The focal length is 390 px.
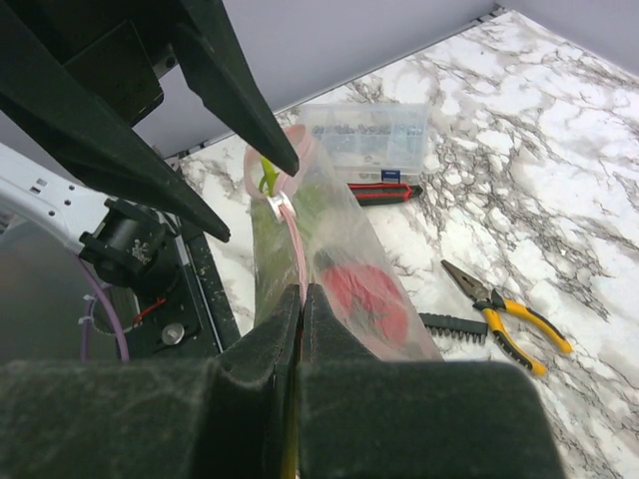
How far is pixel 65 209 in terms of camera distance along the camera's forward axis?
1.320ft

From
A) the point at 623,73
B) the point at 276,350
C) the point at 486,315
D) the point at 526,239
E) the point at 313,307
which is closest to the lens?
the point at 276,350

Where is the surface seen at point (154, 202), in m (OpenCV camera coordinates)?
(-0.074, -0.017, 0.171)

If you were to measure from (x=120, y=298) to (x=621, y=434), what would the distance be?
1.981ft

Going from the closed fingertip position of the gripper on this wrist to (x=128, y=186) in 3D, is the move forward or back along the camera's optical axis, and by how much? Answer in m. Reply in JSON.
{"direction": "forward", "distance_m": 0.019}

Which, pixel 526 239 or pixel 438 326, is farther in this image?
pixel 526 239

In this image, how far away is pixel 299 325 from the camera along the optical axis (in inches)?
4.12

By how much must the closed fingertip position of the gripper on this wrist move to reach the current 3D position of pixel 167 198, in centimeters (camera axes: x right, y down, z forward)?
(-5.7, -3.7, 1.1)

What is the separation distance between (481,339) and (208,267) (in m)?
0.369

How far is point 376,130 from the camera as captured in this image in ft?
1.900

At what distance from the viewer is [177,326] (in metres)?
0.506

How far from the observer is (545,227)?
0.497 meters

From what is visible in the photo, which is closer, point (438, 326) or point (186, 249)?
point (438, 326)

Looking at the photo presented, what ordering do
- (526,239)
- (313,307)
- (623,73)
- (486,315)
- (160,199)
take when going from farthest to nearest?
(623,73) > (526,239) > (486,315) > (160,199) > (313,307)

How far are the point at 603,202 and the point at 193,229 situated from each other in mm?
571

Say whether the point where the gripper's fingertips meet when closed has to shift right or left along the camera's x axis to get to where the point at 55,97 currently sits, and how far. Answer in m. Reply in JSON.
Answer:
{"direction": "left", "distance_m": 0.081}

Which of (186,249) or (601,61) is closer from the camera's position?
(186,249)

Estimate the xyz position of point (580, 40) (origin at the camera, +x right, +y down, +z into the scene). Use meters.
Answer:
(0.451, -0.352, 0.676)

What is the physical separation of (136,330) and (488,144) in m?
0.567

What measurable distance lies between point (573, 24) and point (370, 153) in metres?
0.464

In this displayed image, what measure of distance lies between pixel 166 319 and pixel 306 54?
0.517 meters

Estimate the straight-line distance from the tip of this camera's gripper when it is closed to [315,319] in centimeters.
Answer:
4.6

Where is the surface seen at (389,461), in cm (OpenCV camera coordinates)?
(0.5, 1.6, 2.9)

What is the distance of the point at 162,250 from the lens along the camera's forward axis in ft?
1.710

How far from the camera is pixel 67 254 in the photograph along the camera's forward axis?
0.610m

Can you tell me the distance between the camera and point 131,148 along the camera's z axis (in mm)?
143

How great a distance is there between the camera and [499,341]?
1.384ft
